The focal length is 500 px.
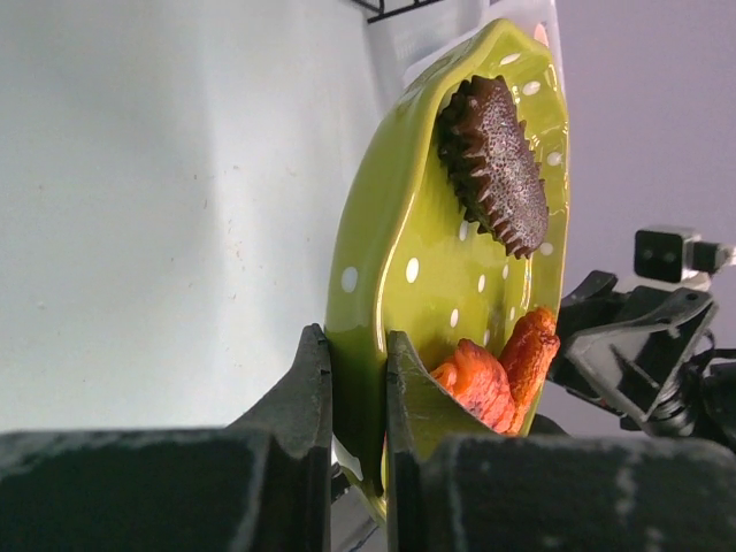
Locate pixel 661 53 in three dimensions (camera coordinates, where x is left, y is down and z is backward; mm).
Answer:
(-419, -318, -696)

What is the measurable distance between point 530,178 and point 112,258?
0.679 ft

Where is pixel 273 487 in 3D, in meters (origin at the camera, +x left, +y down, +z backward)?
(0.007, 0.015, -0.036)

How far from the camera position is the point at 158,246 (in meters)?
0.277

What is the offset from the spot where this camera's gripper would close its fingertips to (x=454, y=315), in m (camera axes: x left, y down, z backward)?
(-0.034, -0.004, -0.041)

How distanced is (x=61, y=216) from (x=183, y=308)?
0.276ft

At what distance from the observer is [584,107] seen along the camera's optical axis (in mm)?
756

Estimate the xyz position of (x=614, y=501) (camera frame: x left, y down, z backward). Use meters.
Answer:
(-0.016, 0.014, -0.031)

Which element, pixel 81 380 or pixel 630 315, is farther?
pixel 630 315

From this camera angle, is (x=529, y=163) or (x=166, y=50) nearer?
(x=529, y=163)

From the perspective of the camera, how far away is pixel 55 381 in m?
0.231

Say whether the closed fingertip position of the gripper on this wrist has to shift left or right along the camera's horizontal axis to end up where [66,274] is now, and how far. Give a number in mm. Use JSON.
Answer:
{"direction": "left", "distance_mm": 143}

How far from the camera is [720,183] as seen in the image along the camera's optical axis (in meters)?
0.680

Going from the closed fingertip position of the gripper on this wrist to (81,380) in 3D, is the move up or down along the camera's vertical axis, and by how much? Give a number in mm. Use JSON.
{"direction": "down", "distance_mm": 32}

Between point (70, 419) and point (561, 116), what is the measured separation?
0.888 ft

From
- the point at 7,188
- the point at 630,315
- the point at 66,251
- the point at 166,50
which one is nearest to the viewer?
the point at 7,188

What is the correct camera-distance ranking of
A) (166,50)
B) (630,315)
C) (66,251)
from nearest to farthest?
(66,251), (166,50), (630,315)

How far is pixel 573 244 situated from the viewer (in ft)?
2.593

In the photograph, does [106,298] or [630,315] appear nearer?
[106,298]

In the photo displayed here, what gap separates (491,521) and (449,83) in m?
0.118

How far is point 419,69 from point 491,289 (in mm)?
378

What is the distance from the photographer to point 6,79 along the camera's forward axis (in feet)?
0.696

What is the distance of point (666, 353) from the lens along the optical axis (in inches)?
12.64

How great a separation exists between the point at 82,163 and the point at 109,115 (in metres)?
0.031

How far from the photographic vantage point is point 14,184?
21.6 centimetres

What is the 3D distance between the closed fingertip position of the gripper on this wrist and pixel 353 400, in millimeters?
60

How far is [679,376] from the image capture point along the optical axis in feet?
1.134
